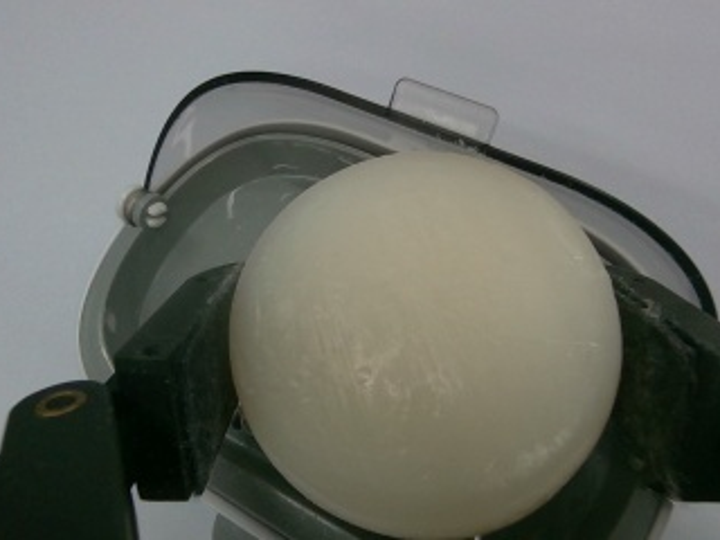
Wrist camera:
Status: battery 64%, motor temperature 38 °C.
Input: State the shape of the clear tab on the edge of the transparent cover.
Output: The clear tab is roughly rectangular with rounded corners.
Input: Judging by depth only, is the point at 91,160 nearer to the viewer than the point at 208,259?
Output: No.
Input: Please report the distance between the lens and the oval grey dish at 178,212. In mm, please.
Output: Looks like 124 mm.
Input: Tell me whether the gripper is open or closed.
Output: The gripper is closed around an object, with its jaws held apart by it.
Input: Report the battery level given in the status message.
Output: The battery level is 64%.
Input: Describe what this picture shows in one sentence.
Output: A gripper with dark jaws holds a scuffed, cream-white ball over a grey container with a clear, dark-edged lid or visor, against a pale surface.
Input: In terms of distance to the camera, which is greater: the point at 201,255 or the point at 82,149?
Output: The point at 82,149 is farther.
